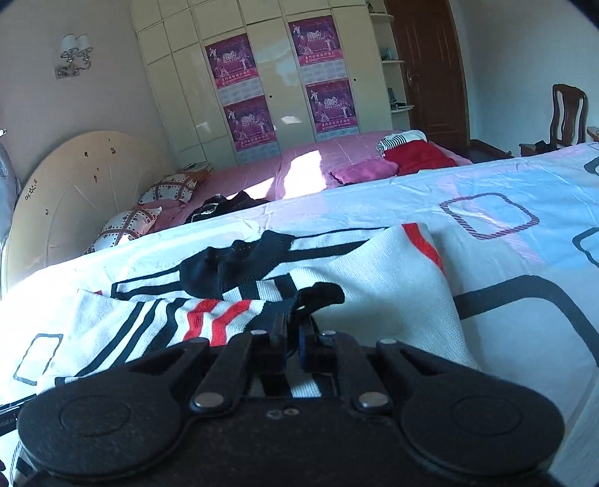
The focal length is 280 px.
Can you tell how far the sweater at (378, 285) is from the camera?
roughly 9.2 inches

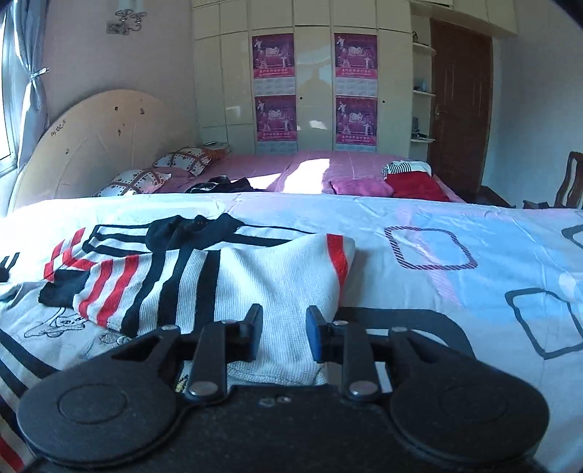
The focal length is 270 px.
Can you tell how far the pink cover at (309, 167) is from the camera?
roughly 61.1 inches

